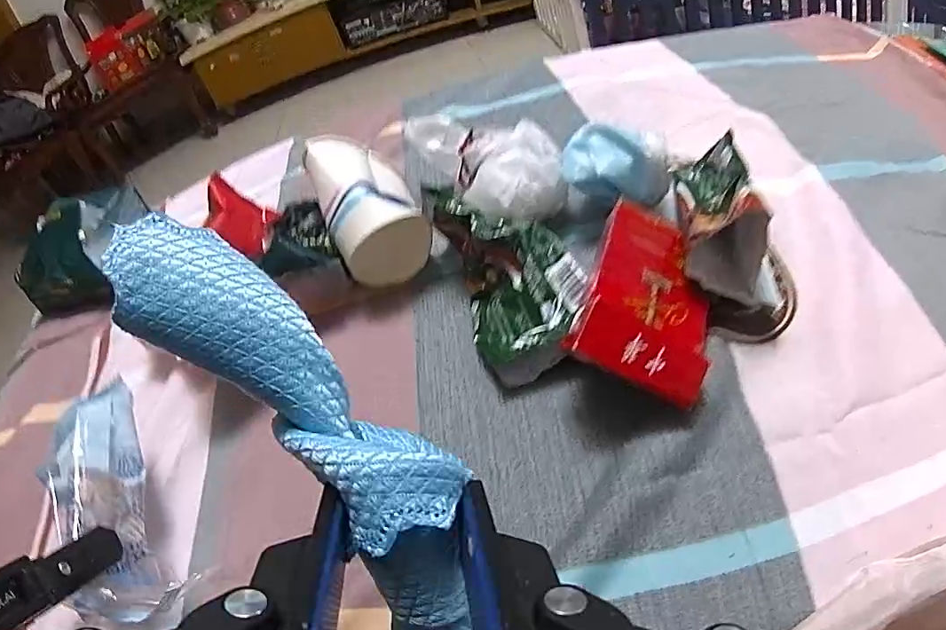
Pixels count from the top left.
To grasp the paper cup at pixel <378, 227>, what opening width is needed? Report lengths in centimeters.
5.0 cm

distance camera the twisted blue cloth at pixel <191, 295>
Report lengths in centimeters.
10.5 cm

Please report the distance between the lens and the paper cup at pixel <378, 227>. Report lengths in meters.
0.293 m

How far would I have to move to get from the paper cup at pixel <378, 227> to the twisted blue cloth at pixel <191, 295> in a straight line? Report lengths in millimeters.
200 mm

